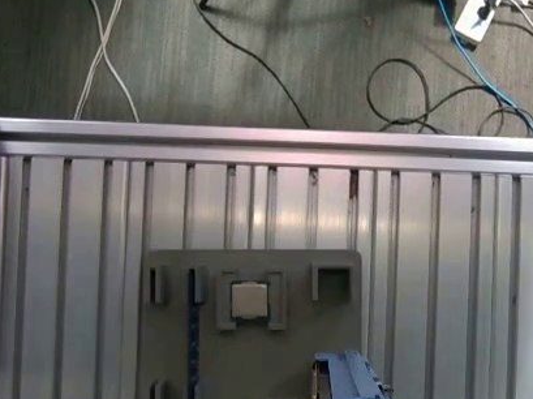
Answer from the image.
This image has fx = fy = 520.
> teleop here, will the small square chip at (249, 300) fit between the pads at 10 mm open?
no
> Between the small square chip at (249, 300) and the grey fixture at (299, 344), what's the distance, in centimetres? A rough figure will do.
approximately 6 cm
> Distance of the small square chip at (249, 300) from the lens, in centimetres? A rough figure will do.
approximately 48 cm
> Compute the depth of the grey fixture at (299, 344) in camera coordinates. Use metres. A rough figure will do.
approximately 0.49 m
